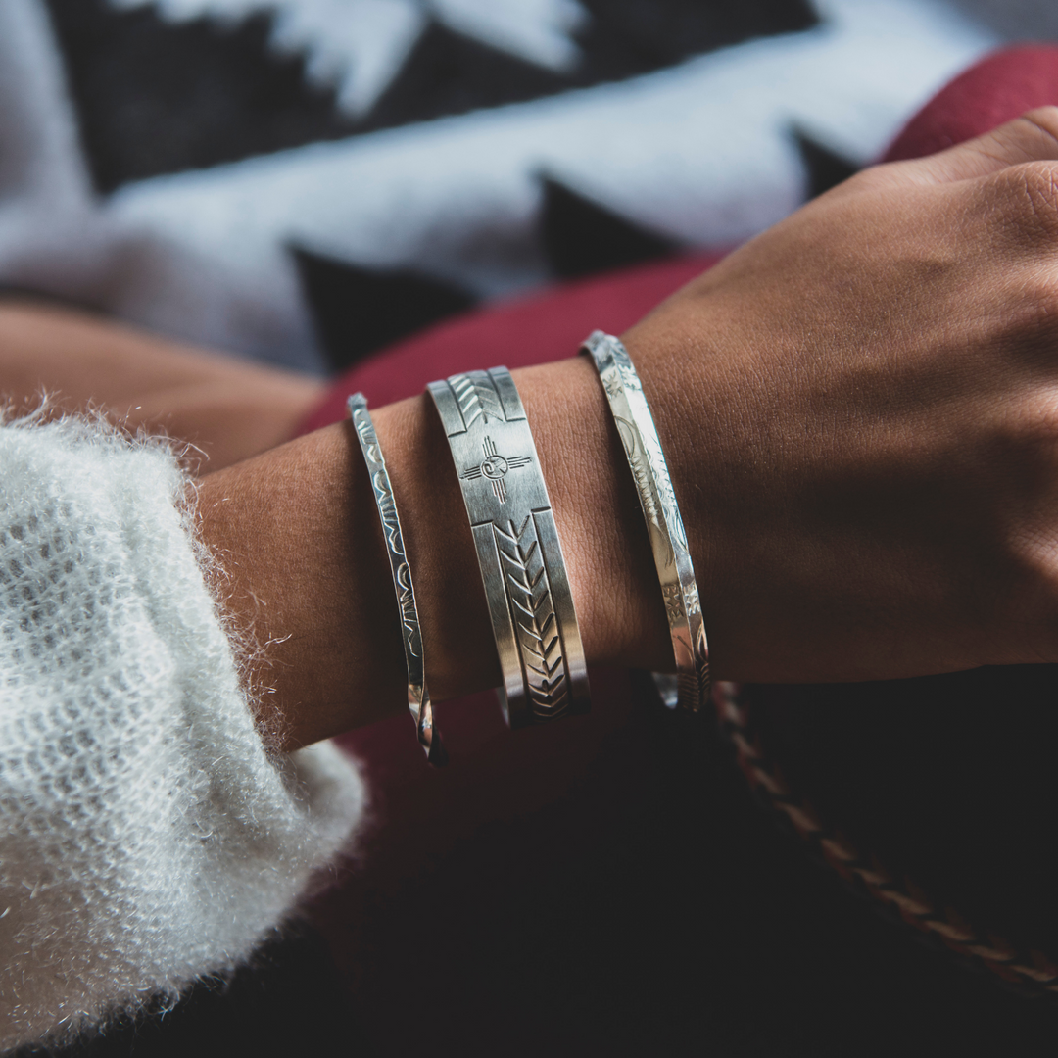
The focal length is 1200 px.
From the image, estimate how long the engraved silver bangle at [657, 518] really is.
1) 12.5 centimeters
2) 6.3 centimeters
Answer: 2
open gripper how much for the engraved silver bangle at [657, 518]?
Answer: 0.5 centimeters
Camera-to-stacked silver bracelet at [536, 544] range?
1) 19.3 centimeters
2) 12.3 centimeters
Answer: 1
